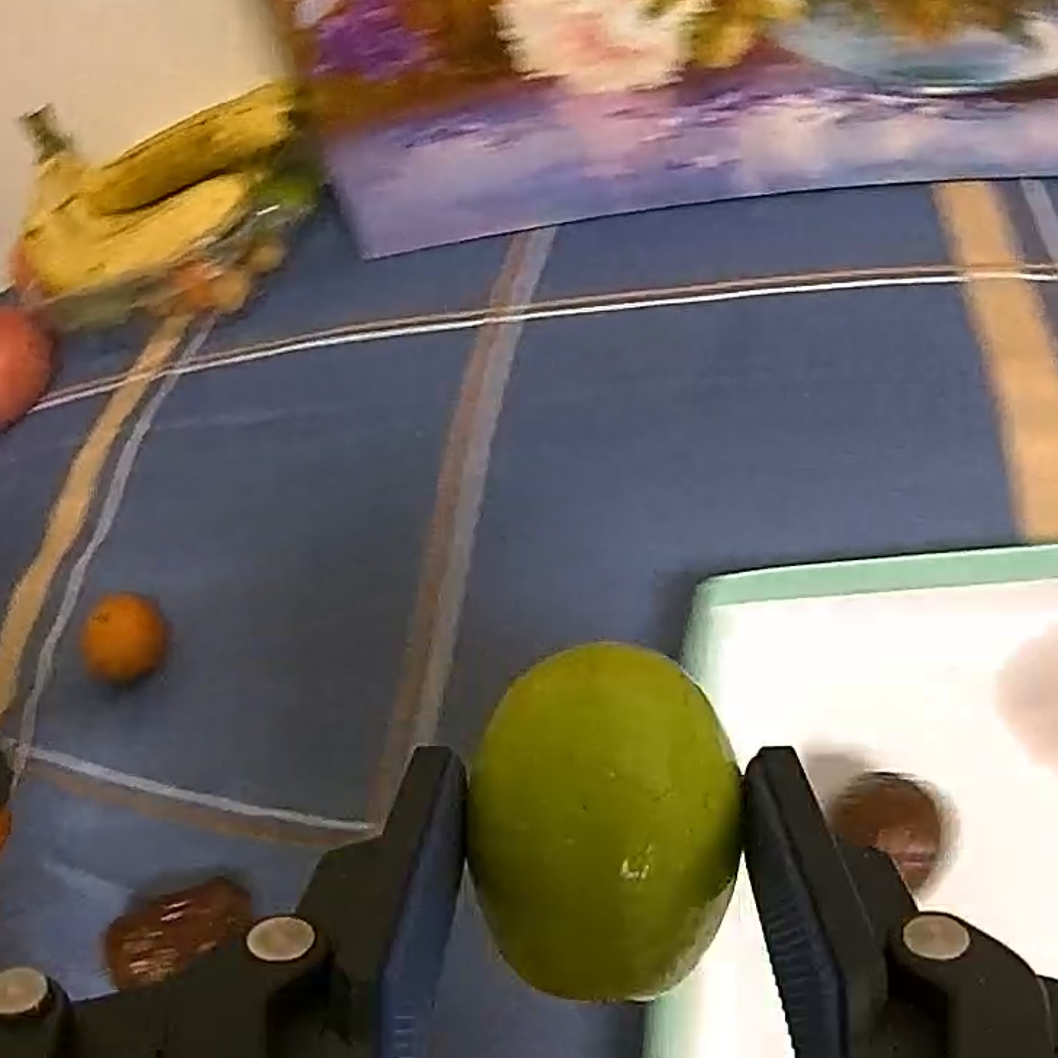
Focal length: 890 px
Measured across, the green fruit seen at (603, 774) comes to 34 mm.
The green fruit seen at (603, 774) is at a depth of 103 mm.
